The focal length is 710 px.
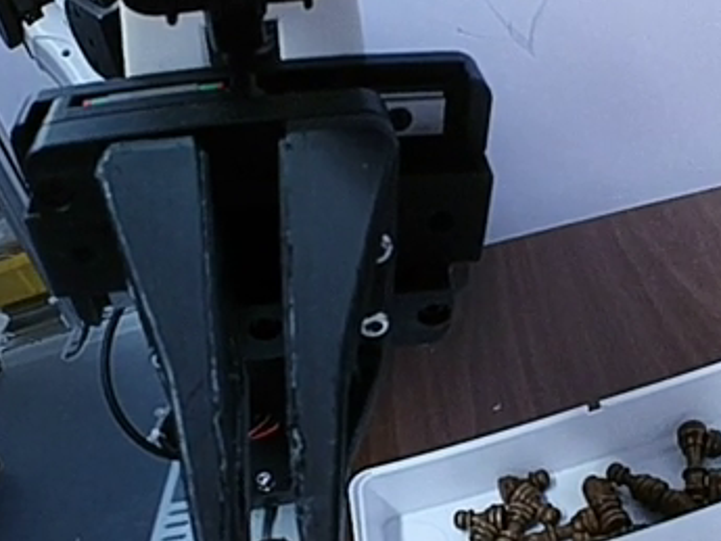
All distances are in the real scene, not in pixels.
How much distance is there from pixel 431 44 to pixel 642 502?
40.9 cm

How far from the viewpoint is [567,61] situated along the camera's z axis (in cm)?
58.8

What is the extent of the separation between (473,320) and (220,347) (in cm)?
42.6

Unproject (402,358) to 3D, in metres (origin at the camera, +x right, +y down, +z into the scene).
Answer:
(0.030, 0.063, 0.510)

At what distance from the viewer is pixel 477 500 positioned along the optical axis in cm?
37.0

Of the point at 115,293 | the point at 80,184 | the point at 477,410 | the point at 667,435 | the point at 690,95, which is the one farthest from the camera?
the point at 690,95

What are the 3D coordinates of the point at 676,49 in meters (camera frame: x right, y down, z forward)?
(0.282, -0.202, 0.575)

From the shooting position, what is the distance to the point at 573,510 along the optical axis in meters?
0.343

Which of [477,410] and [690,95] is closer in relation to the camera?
[477,410]

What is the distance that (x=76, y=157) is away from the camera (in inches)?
4.97

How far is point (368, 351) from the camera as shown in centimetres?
15.0

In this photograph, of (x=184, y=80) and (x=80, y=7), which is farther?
(x=80, y=7)

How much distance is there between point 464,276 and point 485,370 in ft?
0.993

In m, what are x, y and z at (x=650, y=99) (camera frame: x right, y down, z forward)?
(0.264, -0.159, 0.600)

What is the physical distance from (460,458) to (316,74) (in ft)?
0.878

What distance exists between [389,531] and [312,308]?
0.298 meters

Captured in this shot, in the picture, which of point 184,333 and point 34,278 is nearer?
point 184,333

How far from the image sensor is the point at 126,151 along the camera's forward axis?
0.398 feet

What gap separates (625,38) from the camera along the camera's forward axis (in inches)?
22.63

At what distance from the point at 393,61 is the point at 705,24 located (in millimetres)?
545

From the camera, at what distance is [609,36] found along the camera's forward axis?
0.575 meters

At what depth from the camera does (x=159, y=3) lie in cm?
10.7

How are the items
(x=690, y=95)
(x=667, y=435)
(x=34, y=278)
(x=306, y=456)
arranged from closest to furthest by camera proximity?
(x=306, y=456) → (x=667, y=435) → (x=690, y=95) → (x=34, y=278)
